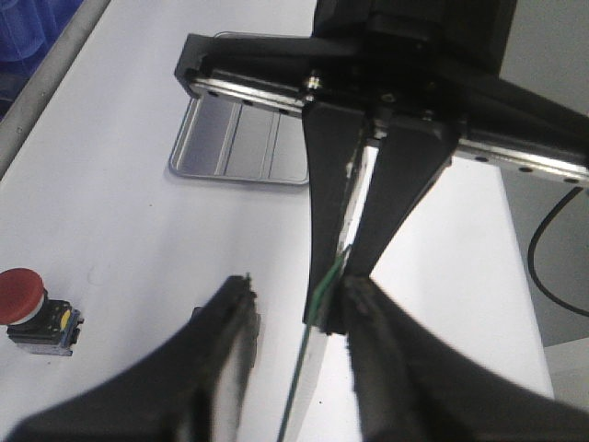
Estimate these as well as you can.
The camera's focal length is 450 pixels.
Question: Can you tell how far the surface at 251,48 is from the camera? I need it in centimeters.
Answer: 16.4

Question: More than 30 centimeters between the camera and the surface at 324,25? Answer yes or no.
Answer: No.

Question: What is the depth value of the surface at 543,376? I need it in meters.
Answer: 0.332

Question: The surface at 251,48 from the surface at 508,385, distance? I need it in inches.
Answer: 5.3

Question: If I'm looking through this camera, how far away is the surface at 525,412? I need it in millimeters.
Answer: 65

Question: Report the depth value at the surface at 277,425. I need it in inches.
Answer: 12.3

